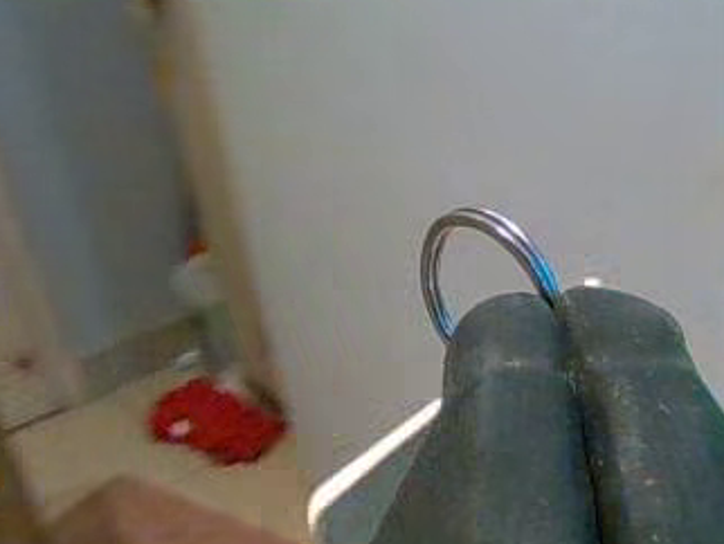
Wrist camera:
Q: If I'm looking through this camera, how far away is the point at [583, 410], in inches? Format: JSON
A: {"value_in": 2.9}
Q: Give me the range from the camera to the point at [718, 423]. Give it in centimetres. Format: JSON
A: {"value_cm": 6.9}
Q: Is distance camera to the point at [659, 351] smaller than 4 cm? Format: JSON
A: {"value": false}
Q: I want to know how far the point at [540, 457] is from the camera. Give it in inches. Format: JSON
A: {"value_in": 2.6}
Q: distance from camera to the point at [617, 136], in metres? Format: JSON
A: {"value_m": 0.474}
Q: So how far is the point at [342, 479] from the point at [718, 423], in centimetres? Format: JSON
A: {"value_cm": 6.7}
